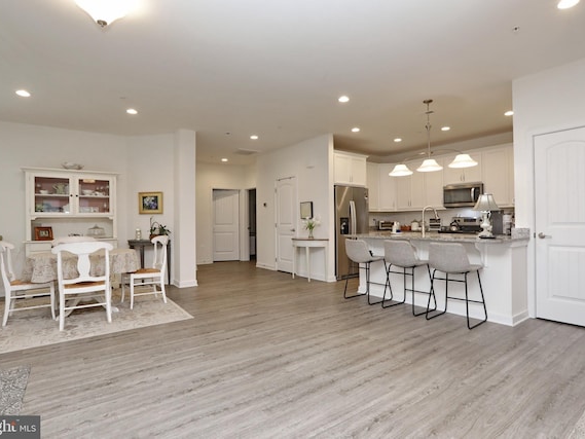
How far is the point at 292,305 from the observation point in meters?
4.44

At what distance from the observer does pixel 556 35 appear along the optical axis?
9.45 ft

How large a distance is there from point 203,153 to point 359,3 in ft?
19.7

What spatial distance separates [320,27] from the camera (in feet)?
9.07

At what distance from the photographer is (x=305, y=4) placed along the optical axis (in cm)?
247

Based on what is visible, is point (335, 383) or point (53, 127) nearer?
point (335, 383)

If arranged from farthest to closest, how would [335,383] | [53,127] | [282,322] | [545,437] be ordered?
[53,127] > [282,322] > [335,383] > [545,437]

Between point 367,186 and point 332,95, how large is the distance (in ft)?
11.4

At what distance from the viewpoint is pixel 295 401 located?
2092mm

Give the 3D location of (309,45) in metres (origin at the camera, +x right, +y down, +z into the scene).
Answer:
(0.16, -1.61, 3.06)

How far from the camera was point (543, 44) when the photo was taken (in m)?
3.04

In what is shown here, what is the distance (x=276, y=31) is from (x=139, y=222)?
4714 millimetres

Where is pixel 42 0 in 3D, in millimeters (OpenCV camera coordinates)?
(-1803, -1582, 2426)

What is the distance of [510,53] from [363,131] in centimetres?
297

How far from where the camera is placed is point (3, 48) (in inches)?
122

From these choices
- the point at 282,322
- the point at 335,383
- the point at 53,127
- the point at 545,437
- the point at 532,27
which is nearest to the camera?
the point at 545,437

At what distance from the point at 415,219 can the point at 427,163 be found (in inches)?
143

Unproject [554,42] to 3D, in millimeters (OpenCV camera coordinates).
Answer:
(2406, -1622, 3000)

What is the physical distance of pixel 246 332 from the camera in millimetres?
3401

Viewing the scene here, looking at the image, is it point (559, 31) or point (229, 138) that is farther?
point (229, 138)

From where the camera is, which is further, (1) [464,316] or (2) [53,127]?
(2) [53,127]

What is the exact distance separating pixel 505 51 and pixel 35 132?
679 centimetres

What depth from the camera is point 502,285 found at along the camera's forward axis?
140 inches
